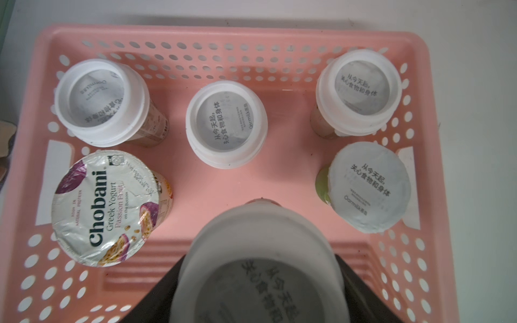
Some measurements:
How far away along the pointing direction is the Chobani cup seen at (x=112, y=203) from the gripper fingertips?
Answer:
65 mm
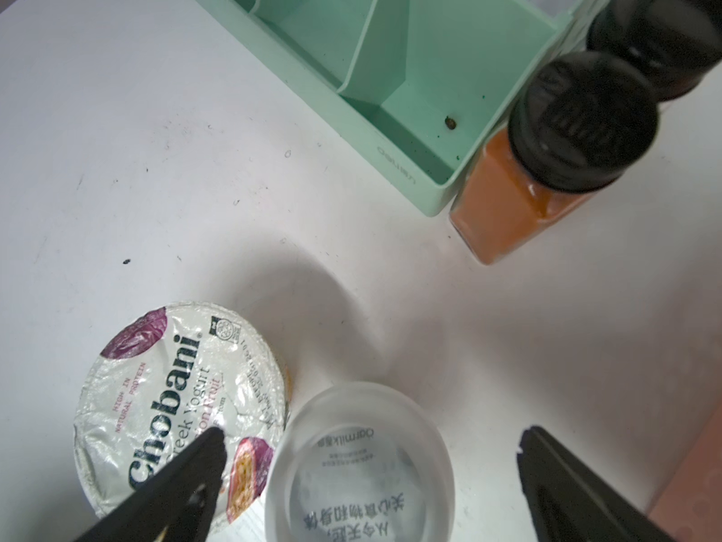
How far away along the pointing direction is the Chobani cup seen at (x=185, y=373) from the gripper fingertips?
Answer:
41 mm
